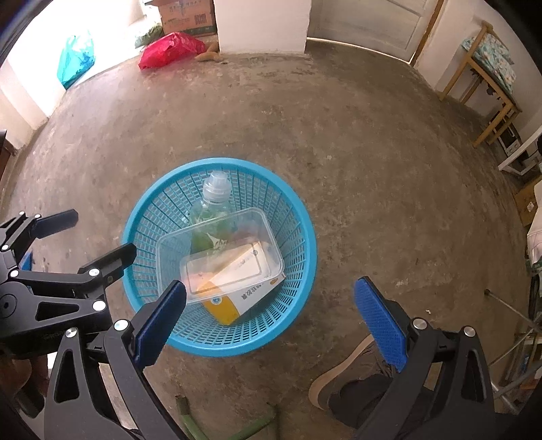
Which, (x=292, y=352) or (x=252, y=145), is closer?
(x=292, y=352)

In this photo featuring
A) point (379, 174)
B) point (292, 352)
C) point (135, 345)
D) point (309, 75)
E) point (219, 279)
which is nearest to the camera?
point (135, 345)

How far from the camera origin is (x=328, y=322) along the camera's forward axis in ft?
1.25

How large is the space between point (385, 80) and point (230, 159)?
82.7 centimetres

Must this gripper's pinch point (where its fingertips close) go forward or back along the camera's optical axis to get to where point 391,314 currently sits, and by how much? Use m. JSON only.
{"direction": "back", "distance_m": 0.061}

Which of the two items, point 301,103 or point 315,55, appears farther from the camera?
point 315,55

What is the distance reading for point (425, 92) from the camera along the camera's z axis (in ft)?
2.09

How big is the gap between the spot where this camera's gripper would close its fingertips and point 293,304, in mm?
96

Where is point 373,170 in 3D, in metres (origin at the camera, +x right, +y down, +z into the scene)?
(0.261, -0.133, 0.465)

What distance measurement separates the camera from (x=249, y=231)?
29.1 centimetres

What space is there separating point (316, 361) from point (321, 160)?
1.470ft

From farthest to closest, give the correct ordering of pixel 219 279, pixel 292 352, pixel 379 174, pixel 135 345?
pixel 379 174 > pixel 292 352 > pixel 219 279 > pixel 135 345

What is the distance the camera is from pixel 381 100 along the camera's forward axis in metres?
0.56

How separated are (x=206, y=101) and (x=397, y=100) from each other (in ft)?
2.24

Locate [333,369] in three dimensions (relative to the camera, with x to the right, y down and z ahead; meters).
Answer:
(0.131, 0.297, 0.334)

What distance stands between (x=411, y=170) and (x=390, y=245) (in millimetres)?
243

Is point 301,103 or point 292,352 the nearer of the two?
point 292,352

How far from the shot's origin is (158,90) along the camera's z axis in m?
0.55

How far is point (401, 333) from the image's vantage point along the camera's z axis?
0.06 meters

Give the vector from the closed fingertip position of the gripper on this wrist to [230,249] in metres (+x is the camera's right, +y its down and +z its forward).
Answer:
(-0.056, 0.001, 0.162)

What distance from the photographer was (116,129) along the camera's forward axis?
1.610 feet

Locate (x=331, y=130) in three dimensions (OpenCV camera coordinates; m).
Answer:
(0.166, -0.246, 0.497)

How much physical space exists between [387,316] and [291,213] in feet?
0.63

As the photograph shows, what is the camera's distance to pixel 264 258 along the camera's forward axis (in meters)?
0.27

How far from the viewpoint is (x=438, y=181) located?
1.551 feet

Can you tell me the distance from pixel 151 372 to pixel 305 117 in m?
0.74

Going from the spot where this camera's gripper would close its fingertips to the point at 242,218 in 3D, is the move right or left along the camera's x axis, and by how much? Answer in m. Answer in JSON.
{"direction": "left", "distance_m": 0.036}
